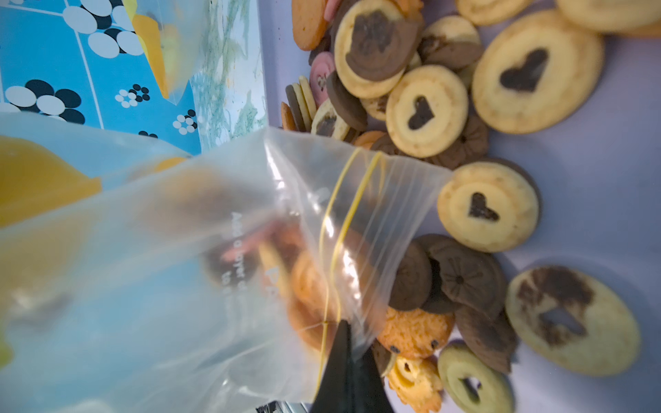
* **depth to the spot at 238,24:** 0.27 metres
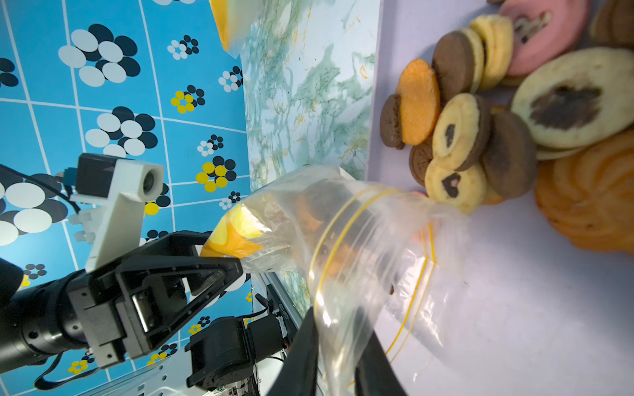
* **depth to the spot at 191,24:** 0.51 metres
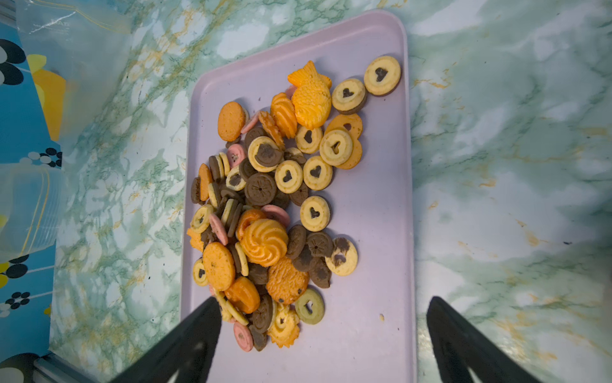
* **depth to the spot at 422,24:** 0.18 metres
